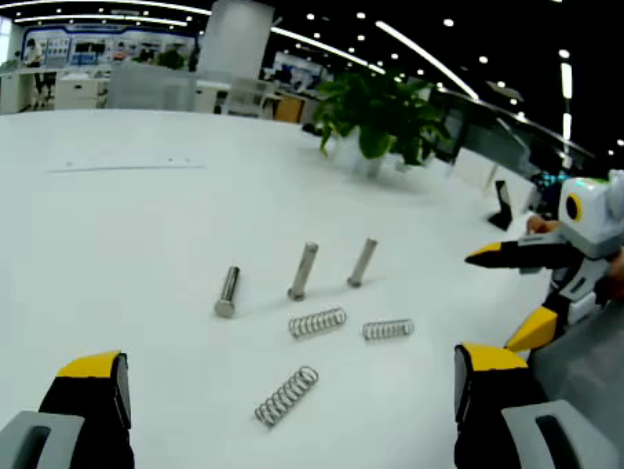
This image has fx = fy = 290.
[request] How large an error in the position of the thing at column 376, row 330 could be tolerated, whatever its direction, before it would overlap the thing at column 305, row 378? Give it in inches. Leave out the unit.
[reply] 2.6
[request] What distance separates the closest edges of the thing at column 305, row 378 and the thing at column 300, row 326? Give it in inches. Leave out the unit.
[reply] 1.3
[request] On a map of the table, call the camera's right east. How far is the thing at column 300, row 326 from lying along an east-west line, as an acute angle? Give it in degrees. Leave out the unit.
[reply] 32
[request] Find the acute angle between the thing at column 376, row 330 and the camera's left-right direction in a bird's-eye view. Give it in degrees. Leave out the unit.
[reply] 16
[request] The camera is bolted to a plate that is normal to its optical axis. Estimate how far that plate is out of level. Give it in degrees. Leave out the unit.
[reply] 62
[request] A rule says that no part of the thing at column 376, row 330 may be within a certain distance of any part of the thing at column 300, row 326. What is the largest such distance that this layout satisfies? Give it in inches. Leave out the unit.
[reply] 0.7
